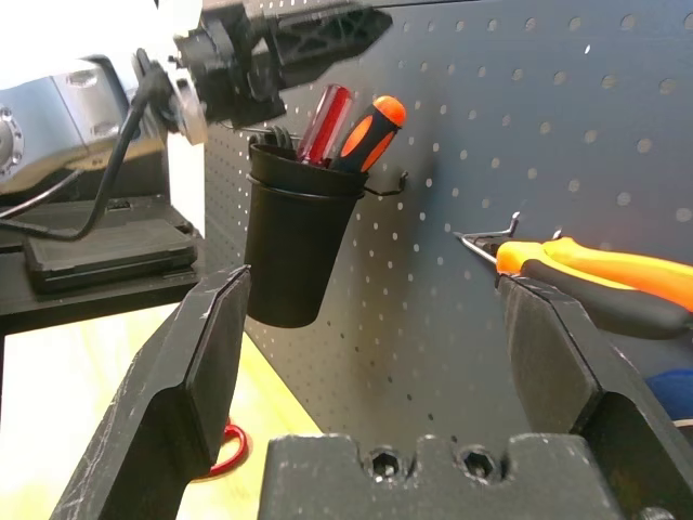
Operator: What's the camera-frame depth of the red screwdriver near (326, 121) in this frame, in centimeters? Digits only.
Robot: 31.3
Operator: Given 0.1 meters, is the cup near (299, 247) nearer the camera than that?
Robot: No
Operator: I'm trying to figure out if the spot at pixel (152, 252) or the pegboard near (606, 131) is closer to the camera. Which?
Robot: pegboard near (606, 131)
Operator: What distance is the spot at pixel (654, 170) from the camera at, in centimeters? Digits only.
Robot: 18.5
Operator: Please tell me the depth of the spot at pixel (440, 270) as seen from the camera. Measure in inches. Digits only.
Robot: 11.7
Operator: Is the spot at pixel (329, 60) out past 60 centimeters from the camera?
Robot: No
